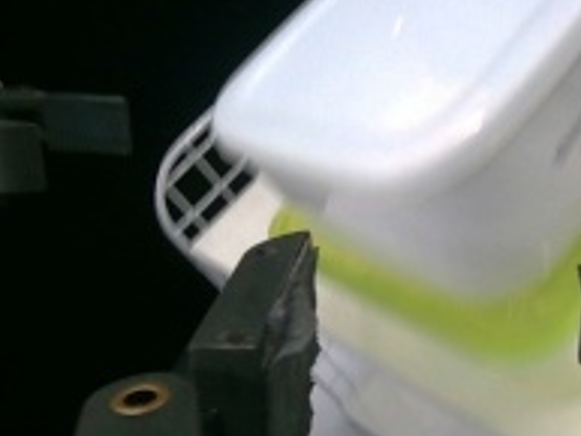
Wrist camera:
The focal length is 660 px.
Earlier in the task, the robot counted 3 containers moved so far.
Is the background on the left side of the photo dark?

Yes, it is

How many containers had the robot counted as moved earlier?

3 containers

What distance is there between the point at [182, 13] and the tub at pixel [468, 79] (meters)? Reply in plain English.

Approximately 1.111 m.

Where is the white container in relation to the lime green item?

On top of the green item

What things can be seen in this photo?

White and green plastic containers, a white rack or basket, and dark gripper parts

